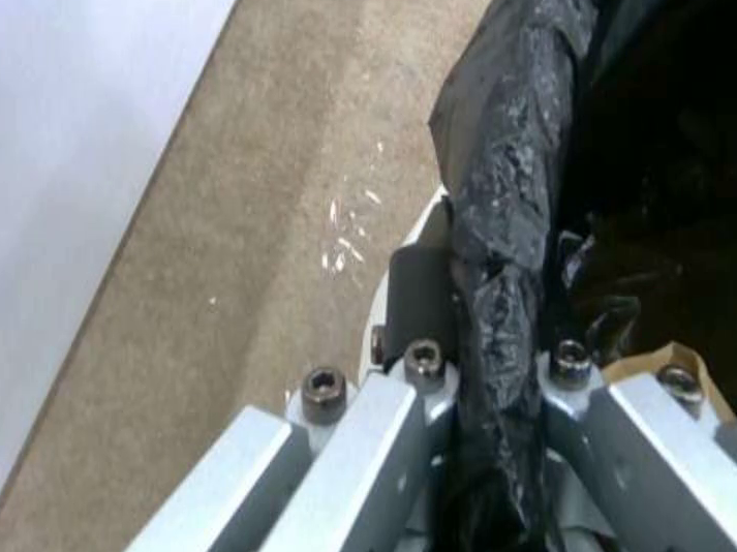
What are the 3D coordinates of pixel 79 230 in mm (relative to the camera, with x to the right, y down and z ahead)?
(-234, -29, 433)

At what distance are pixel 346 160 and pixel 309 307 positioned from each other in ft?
0.430

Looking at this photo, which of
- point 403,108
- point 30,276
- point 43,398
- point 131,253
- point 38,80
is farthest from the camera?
point 403,108

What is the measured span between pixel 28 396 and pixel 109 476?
0.077 m

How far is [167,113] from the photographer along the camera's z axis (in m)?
0.518

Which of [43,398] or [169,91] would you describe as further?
[169,91]

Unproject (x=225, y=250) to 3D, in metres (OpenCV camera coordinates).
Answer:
(-0.137, -0.019, 0.507)

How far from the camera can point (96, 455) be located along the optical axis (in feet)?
1.465

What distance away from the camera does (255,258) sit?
50.6 cm

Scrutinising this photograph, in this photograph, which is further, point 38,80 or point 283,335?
point 283,335

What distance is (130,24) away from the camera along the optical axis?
0.416 meters

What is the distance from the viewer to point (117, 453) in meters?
0.447

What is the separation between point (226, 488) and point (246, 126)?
508 millimetres

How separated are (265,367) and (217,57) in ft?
0.925

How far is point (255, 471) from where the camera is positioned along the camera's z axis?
8.1 cm

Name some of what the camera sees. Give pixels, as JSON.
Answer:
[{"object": "trash bin", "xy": [512, 136]}]

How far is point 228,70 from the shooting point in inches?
22.70

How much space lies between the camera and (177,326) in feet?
1.584
